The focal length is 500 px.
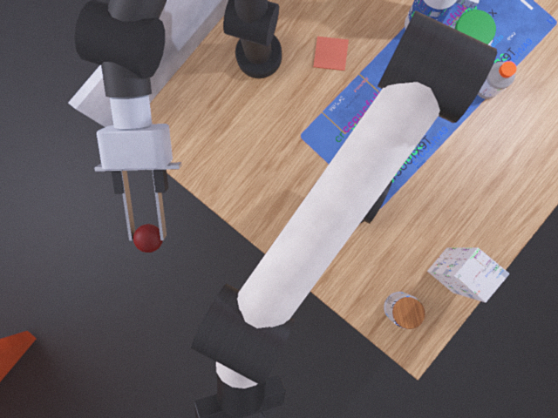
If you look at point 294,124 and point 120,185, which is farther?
point 294,124

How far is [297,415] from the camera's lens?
1.963 m

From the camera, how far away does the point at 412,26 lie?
1.866ft

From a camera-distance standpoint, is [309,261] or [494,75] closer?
[309,261]

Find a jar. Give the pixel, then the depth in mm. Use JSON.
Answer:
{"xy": [404, 310], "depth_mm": 987}

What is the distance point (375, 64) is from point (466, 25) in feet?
0.687

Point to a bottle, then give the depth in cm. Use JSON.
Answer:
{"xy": [498, 79], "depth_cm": 102.2}

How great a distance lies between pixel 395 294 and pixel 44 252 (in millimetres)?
1566

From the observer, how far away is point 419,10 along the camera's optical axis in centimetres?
102.1

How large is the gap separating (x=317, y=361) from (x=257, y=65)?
1.282 metres

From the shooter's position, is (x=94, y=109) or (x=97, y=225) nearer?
(x=94, y=109)

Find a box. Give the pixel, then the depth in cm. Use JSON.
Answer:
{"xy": [468, 273], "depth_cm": 89.8}

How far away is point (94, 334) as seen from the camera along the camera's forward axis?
2.021 meters

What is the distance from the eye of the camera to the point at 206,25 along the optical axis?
1230mm

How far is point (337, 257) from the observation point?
110.2 centimetres

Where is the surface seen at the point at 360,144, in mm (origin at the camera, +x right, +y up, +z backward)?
(98, 77, -602)

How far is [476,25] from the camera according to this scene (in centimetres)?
99.3

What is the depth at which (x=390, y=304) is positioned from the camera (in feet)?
3.364

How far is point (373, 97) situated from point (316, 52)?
0.541ft

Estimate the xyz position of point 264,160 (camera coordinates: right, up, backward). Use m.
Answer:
(-0.032, 0.109, -1.125)

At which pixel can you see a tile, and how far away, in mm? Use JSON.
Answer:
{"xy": [330, 53], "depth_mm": 1132}
